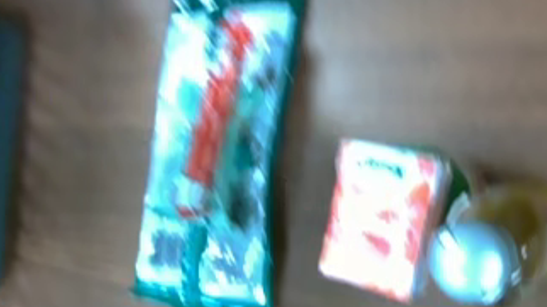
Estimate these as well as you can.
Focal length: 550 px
- How much further from the camera does the surface at x=56, y=143 appear to be than the surface at x=148, y=197?
- 10.6 centimeters
- What distance is the surface at x=208, y=83 from the camera at?
- 44.6 centimeters
- Please compare the surface at x=111, y=38 and the surface at x=529, y=175 and say which is nearer to the camera.
- the surface at x=529, y=175
- The surface at x=425, y=265 is how far from the camera?
- 27.5 centimeters
- What distance is there between the surface at x=148, y=197 and the surface at x=425, y=265?
- 29.2 centimeters
